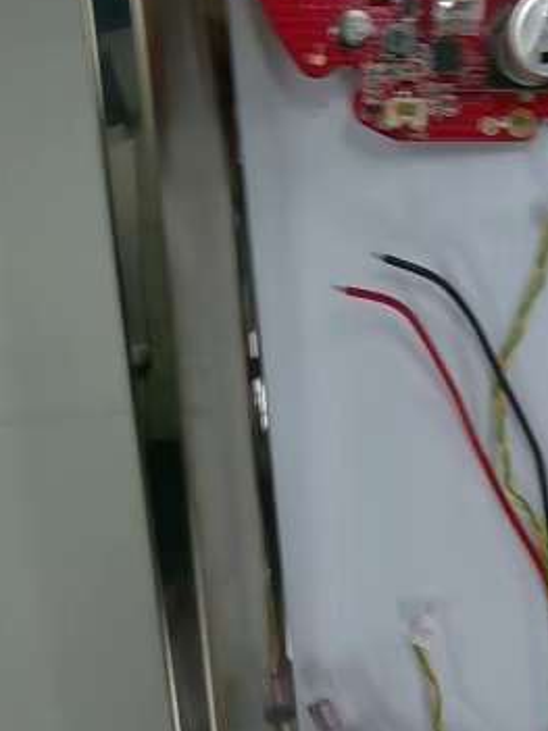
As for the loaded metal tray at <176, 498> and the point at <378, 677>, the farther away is the point at <378, 677>.
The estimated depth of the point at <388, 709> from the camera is 21.6 centimeters.
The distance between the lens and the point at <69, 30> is 20.0 centimeters.
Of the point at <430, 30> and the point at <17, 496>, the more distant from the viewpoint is the point at <17, 496>.
